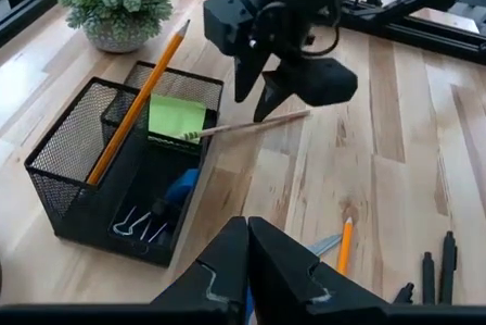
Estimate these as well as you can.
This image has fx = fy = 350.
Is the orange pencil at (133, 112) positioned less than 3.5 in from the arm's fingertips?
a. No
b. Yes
a.
